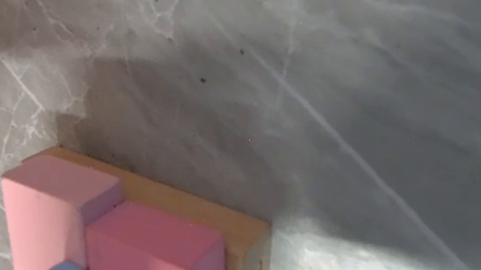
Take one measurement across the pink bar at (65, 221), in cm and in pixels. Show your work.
Real span ~ 2.6 cm
Edge pixels: (56, 157), (72, 262)
Span in the image = sqrt((72 - 56)**2 + (262 - 157)**2) = 106 px
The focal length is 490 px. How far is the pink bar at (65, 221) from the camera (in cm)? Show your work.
Distance = focal length * real span / span in the image = 490 * 2.6 / 106 = 12.0 cm
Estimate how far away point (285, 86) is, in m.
0.11
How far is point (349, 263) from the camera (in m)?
0.11
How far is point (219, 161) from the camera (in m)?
0.12
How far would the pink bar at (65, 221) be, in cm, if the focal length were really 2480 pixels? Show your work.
Distance = focal length * real span / span in the image = 2480 * 2.6 / 106 = 60.8 cm
